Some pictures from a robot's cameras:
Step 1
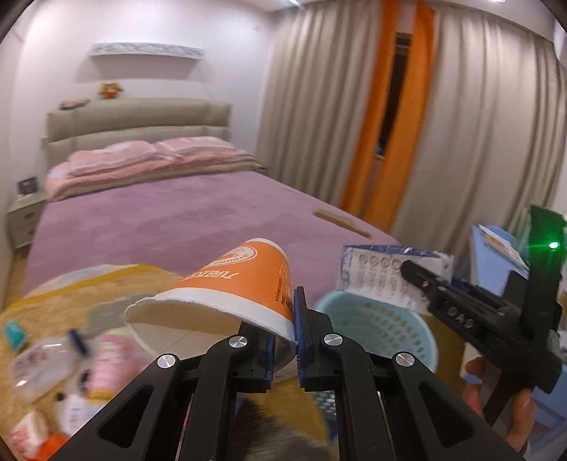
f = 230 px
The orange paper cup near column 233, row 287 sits 9.1 cm from the camera.
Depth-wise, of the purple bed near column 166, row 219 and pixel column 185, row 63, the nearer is the purple bed near column 166, row 219.
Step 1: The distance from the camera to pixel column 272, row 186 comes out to 165.5 cm.
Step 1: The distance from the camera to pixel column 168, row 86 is 173.1 cm.
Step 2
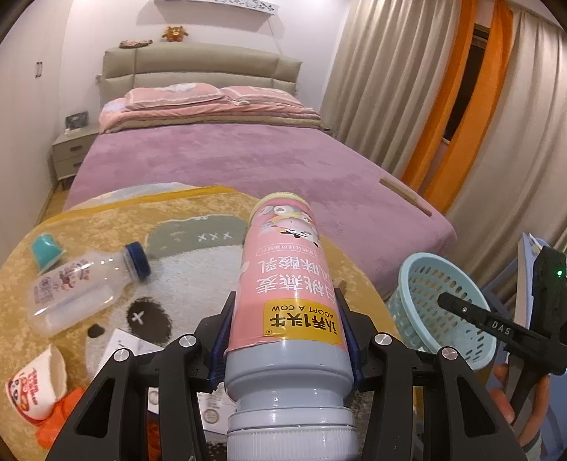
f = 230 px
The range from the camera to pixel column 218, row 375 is 6.5 cm.
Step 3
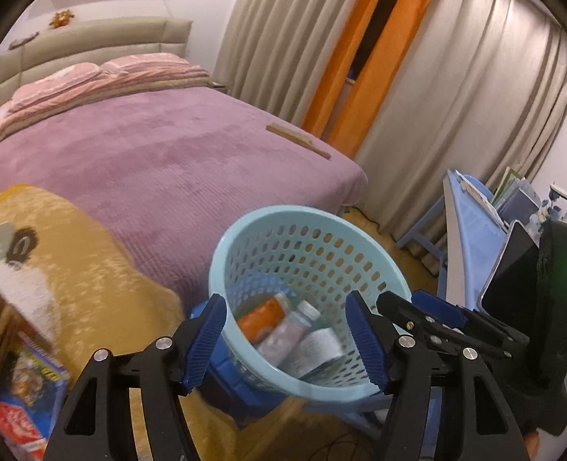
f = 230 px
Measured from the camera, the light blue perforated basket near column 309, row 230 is 35.7 cm away.
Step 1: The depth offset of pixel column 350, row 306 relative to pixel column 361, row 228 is -74.6 cm.
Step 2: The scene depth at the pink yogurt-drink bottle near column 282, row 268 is 9.2 cm.
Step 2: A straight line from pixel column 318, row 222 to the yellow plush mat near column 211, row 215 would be 45.3 cm long.
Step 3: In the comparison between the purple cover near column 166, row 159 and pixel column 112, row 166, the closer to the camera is pixel column 112, row 166.
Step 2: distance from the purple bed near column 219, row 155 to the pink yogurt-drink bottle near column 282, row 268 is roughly 98.8 cm
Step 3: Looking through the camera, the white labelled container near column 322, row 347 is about 31.8 cm away.
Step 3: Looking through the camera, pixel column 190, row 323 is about 8.8 cm away.
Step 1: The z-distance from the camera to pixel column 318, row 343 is 7.8 cm.
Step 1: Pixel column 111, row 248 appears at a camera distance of 68.3 cm.
